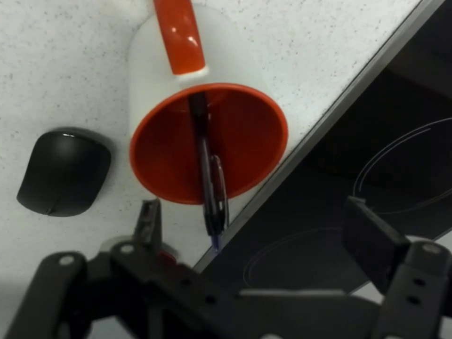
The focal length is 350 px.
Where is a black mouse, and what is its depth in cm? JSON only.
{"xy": [65, 174], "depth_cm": 28.5}
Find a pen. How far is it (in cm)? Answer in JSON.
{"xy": [205, 160], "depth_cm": 20.3}
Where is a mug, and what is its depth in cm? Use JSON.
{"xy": [149, 66], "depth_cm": 17.3}
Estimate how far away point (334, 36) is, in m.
0.246
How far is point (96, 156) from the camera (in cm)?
27.9
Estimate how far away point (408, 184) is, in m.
0.378
